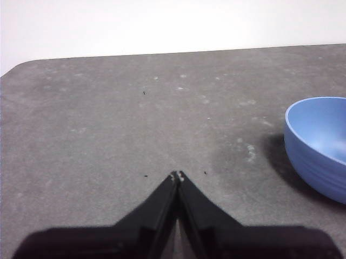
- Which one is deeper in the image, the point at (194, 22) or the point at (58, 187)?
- the point at (194, 22)
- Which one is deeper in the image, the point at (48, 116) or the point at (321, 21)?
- the point at (321, 21)
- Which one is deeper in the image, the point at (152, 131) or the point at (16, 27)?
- the point at (16, 27)
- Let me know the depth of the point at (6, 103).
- 18.8 inches
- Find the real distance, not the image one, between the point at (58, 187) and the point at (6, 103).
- 11.6 inches
